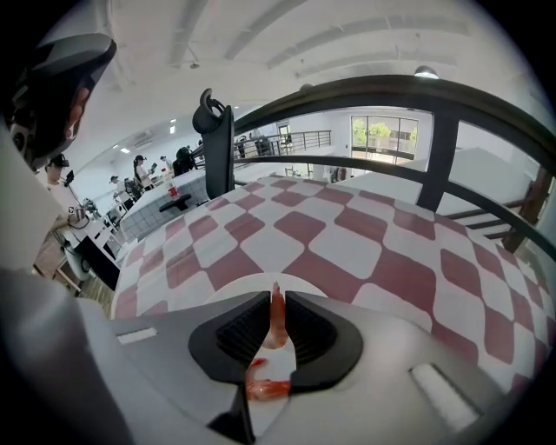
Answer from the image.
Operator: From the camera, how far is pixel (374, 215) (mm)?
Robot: 206 millimeters
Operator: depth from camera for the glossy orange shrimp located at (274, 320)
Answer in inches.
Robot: 3.8 inches
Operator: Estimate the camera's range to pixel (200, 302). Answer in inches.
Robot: 5.4 inches
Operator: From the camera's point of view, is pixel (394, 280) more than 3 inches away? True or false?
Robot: True
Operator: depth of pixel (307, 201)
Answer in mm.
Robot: 289 millimeters
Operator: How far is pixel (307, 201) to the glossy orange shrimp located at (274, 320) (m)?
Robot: 0.244 meters
